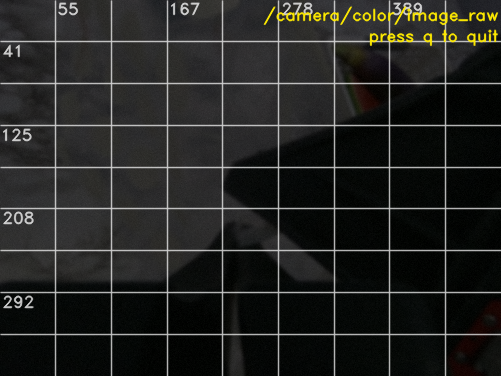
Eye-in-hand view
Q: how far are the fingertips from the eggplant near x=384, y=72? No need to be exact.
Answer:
around 34cm
